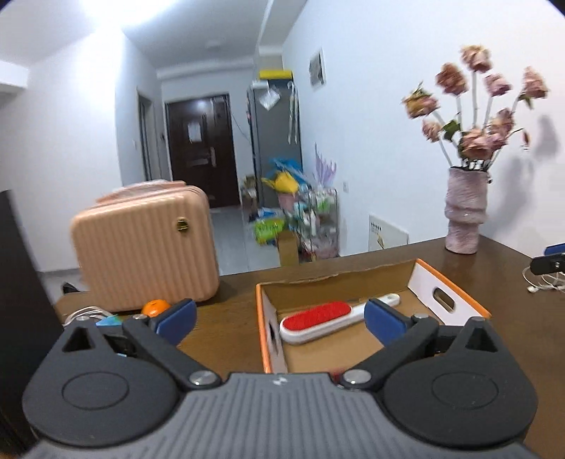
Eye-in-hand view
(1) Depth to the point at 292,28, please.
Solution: 244 centimetres.
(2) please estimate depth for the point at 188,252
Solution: 48 centimetres.
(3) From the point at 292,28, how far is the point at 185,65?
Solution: 220 centimetres.
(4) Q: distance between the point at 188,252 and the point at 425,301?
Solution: 47 centimetres.
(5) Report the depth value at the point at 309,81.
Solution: 232 centimetres.
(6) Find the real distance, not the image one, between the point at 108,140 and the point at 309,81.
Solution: 212 centimetres.
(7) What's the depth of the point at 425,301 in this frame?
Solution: 45 centimetres.
